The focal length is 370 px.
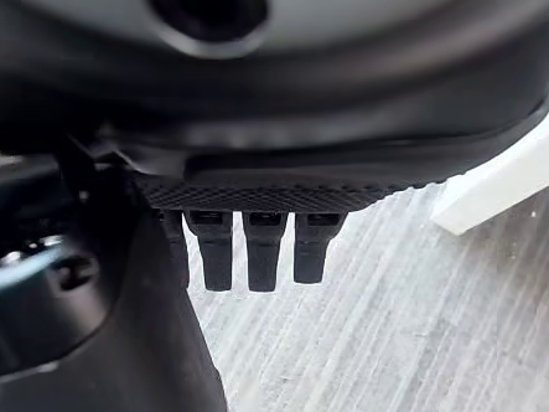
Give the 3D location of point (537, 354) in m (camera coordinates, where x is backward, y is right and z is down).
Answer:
(-0.531, 0.376, 0.213)

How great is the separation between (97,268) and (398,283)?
562 mm

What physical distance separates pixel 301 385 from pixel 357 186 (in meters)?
0.53

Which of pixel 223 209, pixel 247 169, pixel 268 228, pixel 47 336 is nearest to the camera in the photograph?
pixel 47 336

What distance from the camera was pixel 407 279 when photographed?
56.1cm

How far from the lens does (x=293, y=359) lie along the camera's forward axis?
54.1cm

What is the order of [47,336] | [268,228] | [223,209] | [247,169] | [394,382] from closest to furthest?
[47,336] → [247,169] → [223,209] → [268,228] → [394,382]

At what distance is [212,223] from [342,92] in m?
0.07

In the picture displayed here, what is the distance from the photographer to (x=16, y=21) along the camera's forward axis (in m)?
0.04

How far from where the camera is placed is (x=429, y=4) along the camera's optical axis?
0.05 m

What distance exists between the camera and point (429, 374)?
0.53 meters

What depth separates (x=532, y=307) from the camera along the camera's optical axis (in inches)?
21.50

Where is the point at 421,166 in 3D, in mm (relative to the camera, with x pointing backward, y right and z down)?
(-71, 27, -7)

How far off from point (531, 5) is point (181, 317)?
0.07m

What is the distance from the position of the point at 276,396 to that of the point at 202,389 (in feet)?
1.72

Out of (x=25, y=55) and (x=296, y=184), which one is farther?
(x=296, y=184)

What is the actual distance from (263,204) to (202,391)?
4.5 centimetres

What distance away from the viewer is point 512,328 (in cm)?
54.0

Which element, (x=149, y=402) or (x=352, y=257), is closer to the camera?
(x=149, y=402)

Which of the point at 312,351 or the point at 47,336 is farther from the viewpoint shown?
the point at 312,351

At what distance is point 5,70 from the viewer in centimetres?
4.8

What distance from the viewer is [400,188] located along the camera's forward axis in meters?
0.08

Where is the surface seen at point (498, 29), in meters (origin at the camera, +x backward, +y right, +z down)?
(-0.052, 0.028, -0.022)
